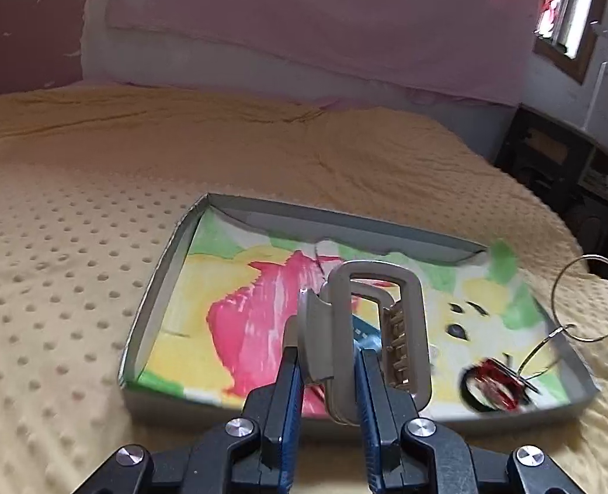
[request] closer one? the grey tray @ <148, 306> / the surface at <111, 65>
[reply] grey tray @ <148, 306>
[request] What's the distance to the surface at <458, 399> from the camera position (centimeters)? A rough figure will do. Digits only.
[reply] 22
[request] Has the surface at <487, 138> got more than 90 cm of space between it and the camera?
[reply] Yep
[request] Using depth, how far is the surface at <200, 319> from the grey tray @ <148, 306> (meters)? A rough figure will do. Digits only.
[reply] 0.05
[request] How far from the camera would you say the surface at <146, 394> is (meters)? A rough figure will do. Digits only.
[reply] 0.15
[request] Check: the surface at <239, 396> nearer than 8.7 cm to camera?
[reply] Nope
